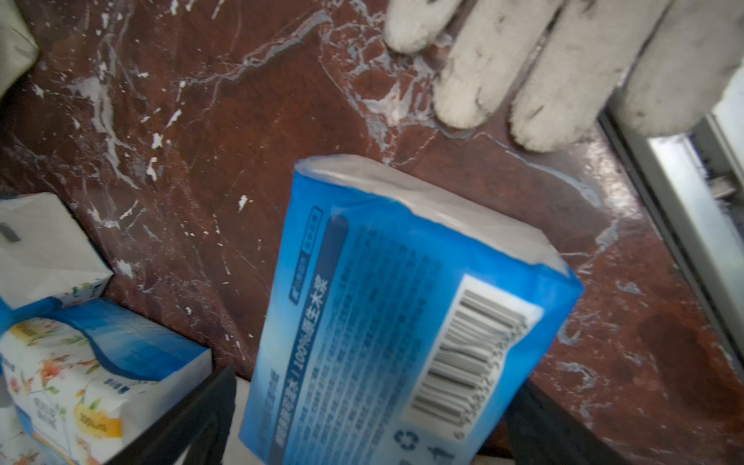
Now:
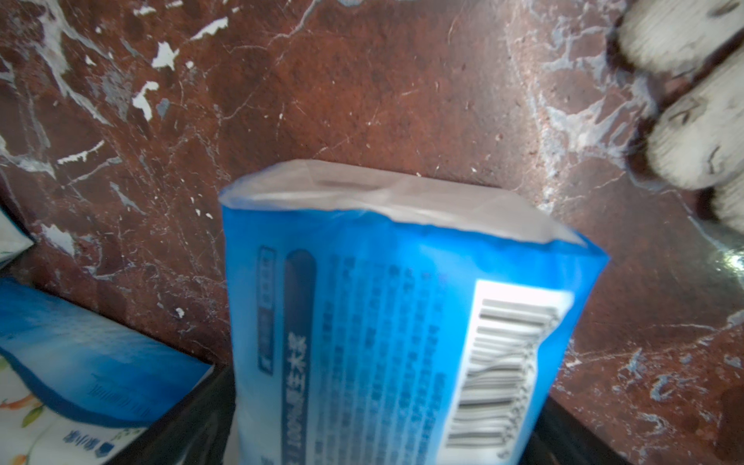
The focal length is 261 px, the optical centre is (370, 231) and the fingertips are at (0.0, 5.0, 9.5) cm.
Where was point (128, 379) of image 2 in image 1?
[150, 354]
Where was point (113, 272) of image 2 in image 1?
[152, 287]
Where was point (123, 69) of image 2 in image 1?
[140, 154]
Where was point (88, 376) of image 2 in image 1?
[128, 351]
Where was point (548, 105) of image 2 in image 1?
[363, 98]
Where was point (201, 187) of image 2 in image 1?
[185, 216]
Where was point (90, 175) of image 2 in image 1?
[134, 223]
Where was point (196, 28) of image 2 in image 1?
[168, 120]
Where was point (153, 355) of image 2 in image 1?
[170, 341]
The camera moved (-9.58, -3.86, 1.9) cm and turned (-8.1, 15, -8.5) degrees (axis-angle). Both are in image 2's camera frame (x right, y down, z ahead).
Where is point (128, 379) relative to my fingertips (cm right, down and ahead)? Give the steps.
Match in image 1: (150, 354)
Lens distortion: small
Corrected for the turn = (150, 354) rotated by (8.1, -15, 8.5) degrees = (-4, 296)
Disparity in x = -4 - 128 = -132 px
Pixels from centre = -4 - 370 = -374 px
Depth = (focal length × move right - pixels from centre × move ahead) / disparity = (261 × (-9.58) - (-374) × 1.9) / (-132) = (-2500.38 - (-710.6)) / (-132) = -1789.78 / (-132) = 13.6 cm
Right of the camera ≈ -12.7 cm
Down from the camera ≈ 7.3 cm
Offset = (right, down, depth) - fingertips = (-12.7, 7.3, 13.6) - (0.0, 5.0, 9.5) = (-12.7, 2.3, 4.1) cm
Would the fingertips close on that exact spot? no
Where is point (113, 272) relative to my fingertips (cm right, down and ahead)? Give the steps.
Match in image 1: (152, 287)
Lens distortion: small
Corrected for the turn = (152, 287) rotated by (8.1, -15, 8.5) degrees = (-2, 212)
Disparity in x = -2 - 113 = -115 px
Pixels from centre = -2 - 370 = -372 px
Depth = (focal length × move right - pixels from centre × move ahead) / disparity = (261 × (-9.58) - (-372) × 1.9) / (-115) = (-2500.38 - (-706.8)) / (-115) = -1793.58 / (-115) = 15.6 cm
Right of the camera = (x - centre x) × depth / focal length = (113 - 370) × 15.6 / 261 = -15.4 cm
Down from the camera = (y - centre y) × depth / focal length = (272 - 231) × 15.6 / 261 = 2.5 cm
Offset = (right, down, depth) - fingertips = (-15.4, 2.5, 15.6) - (0.0, 5.0, 9.5) = (-15.4, -2.5, 6.1) cm
Would the fingertips close on that exact spot? no
